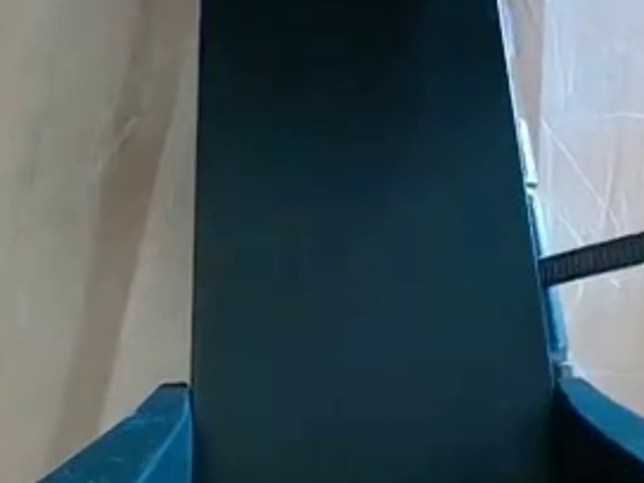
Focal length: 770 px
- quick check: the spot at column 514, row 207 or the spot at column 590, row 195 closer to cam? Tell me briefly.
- The closer one is the spot at column 514, row 207.
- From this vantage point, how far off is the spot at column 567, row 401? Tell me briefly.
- Depth: 3.9 inches.
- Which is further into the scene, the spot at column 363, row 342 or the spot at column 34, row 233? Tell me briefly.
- The spot at column 34, row 233 lies farther out.
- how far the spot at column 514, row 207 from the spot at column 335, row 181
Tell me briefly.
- 1.0 inches or so.
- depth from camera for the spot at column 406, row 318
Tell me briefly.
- Approximately 4.0 inches.
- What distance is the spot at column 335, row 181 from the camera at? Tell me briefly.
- Maybe 4.4 inches.
